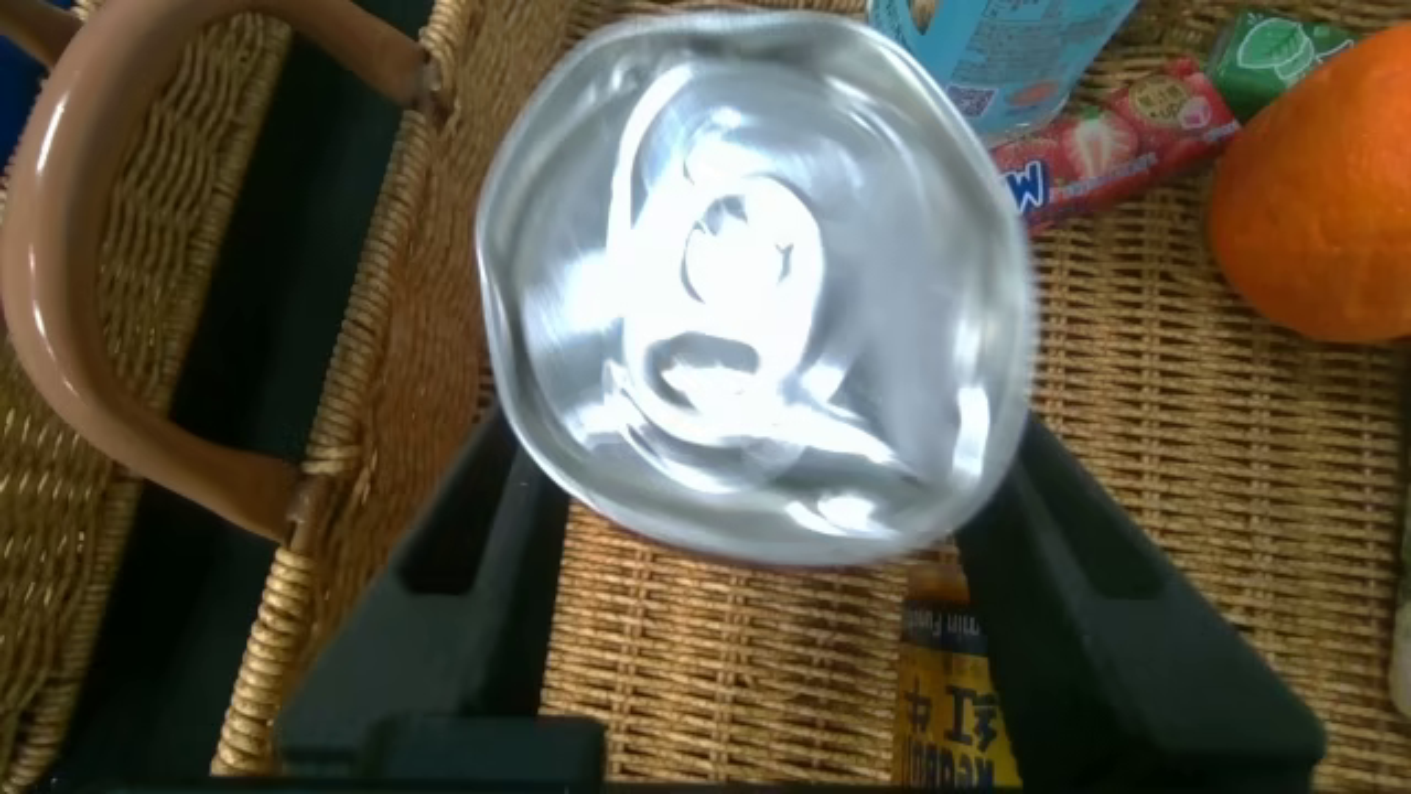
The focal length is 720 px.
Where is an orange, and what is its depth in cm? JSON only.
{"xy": [1334, 210], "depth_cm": 16.1}
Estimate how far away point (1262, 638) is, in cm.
19.4
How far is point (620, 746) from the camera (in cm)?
19.7
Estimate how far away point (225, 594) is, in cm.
21.9
